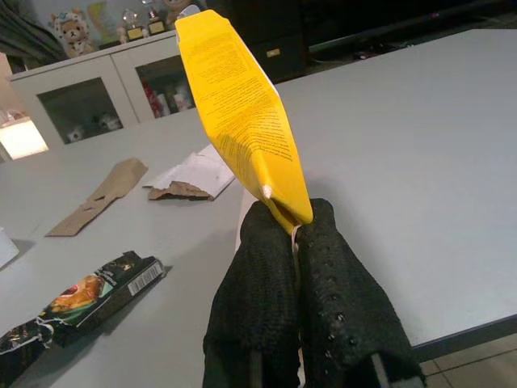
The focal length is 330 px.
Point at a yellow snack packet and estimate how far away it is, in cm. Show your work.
Pixel: (243, 121)
Opposite edges: (207, 138), (283, 106)
Apparent span = √((283 - 207)² + (138 - 106)²) = 82 px
Physical span ≈ 2.9 cm
Distance from the camera = focal length × physical span / apparent span = 330 × 2.9 / 82 = 11.7 cm
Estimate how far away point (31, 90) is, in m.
1.065
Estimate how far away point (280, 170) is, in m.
0.094
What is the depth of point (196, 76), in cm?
14.5
